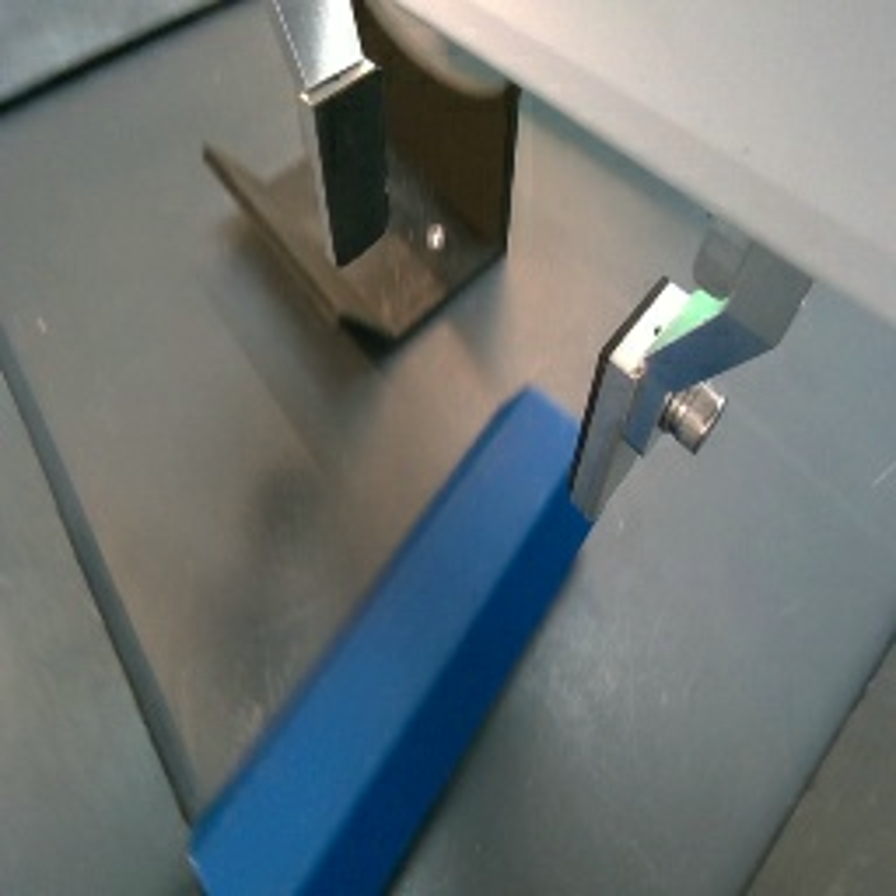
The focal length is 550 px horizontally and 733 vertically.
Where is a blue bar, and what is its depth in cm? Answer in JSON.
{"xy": [330, 799], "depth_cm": 14.2}
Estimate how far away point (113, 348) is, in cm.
26.9
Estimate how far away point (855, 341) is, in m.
0.263
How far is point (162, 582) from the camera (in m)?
0.216
